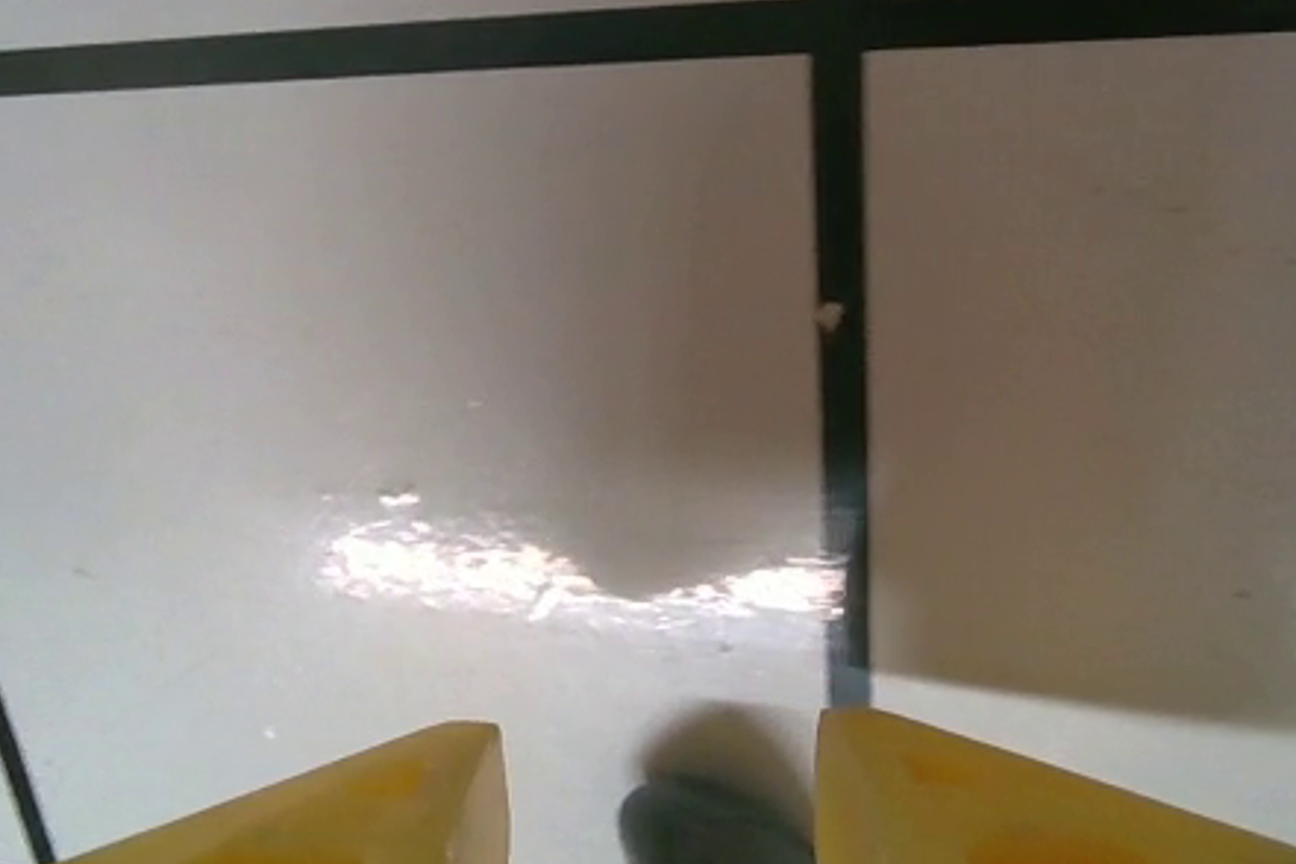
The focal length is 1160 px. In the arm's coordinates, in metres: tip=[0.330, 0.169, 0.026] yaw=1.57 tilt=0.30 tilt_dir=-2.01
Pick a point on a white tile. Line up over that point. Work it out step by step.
White tile: at (283, 221)
Where the gripper would land: (698, 671)
Gap right in the image ≈ -0.036 m
Gap up in the image ≈ 0.042 m
Image right, in the arm's axes = (cos(yaw), sin(yaw)) = (cos(1.57), sin(1.57)) = (0.001, 1.000)
Image up, in the arm's axes = (-sin(yaw), cos(yaw)) = (-1.000, 0.001)
Move = gap right × image right + gap up × image up = -0.036 × (0.001, 1.000) + 0.042 × (-1.000, 0.001) = (-0.042, -0.036) m
New position = tip + move = (0.330, 0.169) + (-0.042, -0.036) = (0.288, 0.133) m
Length of the move = √((-0.042)² + (-0.036)²) = 0.055 m
Lined up before moving (within 0.02 m)? 0.055 ≥ 0.02, so no
